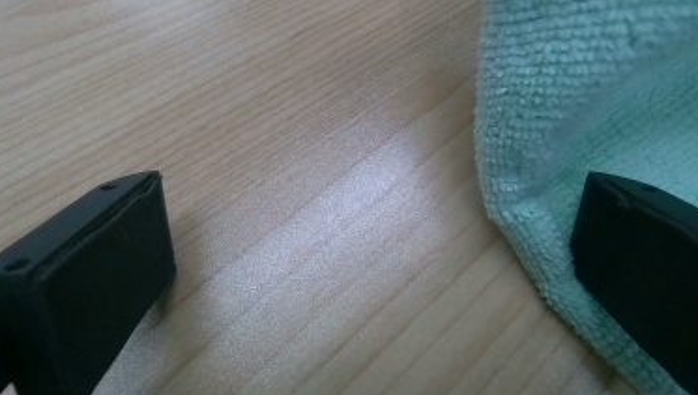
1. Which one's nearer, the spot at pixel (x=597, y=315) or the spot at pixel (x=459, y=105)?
the spot at pixel (x=597, y=315)
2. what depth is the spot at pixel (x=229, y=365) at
87 millimetres
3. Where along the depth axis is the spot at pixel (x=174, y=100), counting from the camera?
112 millimetres
